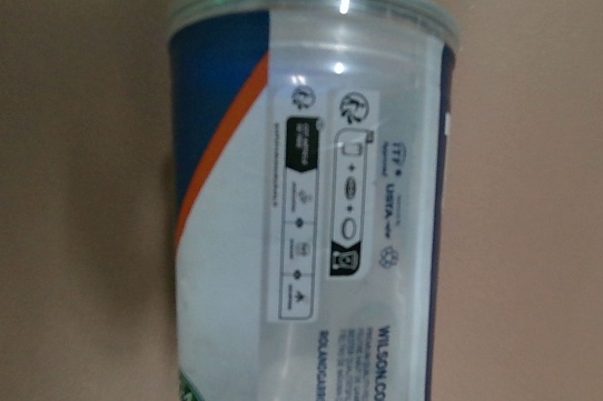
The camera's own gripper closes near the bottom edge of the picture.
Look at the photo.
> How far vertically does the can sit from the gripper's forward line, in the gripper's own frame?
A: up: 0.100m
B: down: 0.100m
A
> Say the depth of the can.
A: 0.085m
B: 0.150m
A
